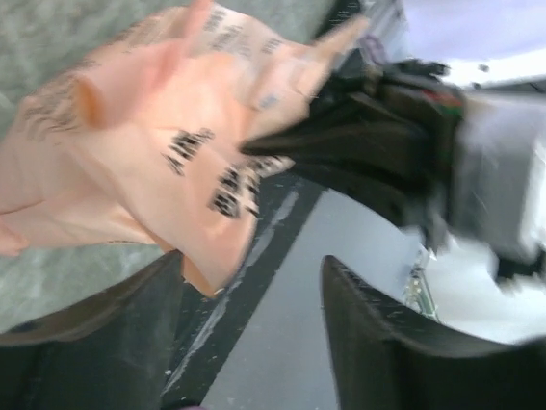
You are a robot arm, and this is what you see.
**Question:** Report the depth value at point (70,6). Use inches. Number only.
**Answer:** 11.0

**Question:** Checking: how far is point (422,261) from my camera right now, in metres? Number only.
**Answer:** 0.884

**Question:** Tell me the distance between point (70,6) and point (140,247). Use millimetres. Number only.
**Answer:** 197

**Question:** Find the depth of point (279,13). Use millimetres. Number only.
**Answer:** 458

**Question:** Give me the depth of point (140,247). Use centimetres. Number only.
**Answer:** 33.4

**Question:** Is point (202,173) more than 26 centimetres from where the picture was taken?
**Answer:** No.

